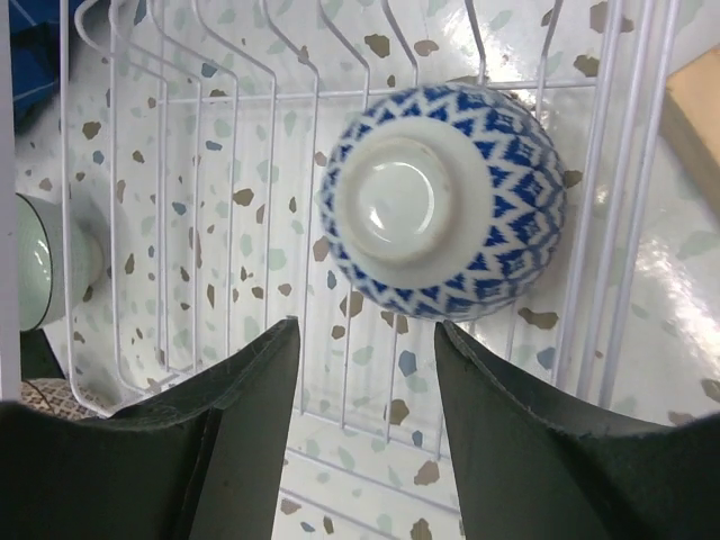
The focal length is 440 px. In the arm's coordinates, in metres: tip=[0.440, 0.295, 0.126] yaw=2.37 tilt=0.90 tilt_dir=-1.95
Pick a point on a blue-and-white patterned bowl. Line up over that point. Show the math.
Blue-and-white patterned bowl: pixel (443, 191)
Going straight down, the gripper lands at: (402, 316)
Gap right in the image ≈ 0.023 m
Gap up in the image ≈ 0.047 m
Image right, in the arm's axes = (cos(yaw), sin(yaw)) = (cos(2.37), sin(2.37)) = (-0.717, 0.697)
Image up, in the arm's axes = (-sin(yaw), cos(yaw)) = (-0.697, -0.717)
Move = gap right · image right + gap up · image up = 0.023 · (-0.717, 0.697) + 0.047 · (-0.697, -0.717) = (-0.049, -0.018) m
New position = tip + move = (0.440, 0.295) + (-0.049, -0.018) = (0.391, 0.277) m
Length of the move = √((-0.049)² + (-0.018)²) = 0.052 m
Lined up before moving (within 0.02 m)? 0.052 ≥ 0.02, so no
